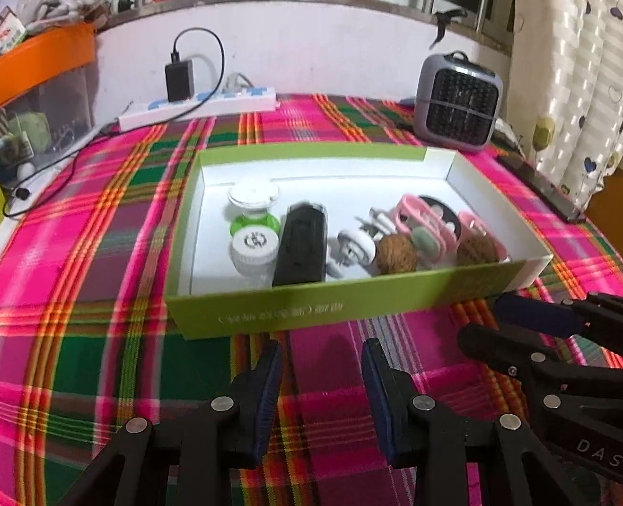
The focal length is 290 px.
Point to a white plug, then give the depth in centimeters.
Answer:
(356,248), 16.4 centimeters

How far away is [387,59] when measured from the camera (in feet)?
1.572

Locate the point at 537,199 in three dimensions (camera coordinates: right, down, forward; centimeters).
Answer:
(29.8, -7.7, 29.6)

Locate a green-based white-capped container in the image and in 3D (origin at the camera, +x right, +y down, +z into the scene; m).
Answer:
(252,203), at (-0.034, -0.029, 0.167)

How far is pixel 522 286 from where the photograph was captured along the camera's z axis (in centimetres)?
17.5

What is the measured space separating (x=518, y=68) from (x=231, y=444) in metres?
0.697

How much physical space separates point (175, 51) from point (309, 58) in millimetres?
247

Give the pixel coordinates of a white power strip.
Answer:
(238, 104)

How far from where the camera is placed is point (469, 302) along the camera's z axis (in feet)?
0.548

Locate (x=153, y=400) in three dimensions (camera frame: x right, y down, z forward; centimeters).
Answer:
(-7.7, 6.9, 11.2)

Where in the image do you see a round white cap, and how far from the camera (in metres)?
(255, 243), 0.162 metres

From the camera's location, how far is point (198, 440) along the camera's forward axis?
59 mm

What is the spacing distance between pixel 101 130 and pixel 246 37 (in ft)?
1.005

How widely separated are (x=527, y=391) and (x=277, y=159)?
0.230 metres

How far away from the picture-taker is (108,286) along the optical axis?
15.7 centimetres

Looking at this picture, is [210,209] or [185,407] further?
[210,209]

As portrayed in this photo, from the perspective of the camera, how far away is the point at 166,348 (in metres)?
0.133

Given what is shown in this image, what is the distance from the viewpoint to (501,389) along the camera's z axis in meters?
0.123

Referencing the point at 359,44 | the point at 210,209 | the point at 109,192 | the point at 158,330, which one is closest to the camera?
the point at 158,330

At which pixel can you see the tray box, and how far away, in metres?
[321, 307], 0.135 metres

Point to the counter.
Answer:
[84,246]

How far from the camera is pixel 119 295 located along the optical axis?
15.3 centimetres

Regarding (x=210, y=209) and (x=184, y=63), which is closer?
(x=210, y=209)
